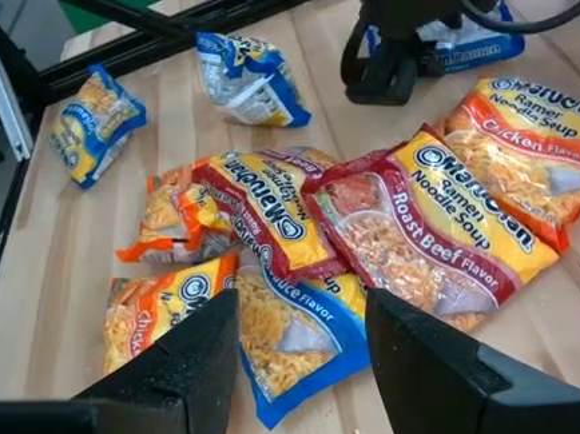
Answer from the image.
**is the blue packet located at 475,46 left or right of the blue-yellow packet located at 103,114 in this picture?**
right

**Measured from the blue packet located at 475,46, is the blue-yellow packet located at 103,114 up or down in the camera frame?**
down

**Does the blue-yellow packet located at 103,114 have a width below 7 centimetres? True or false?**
false

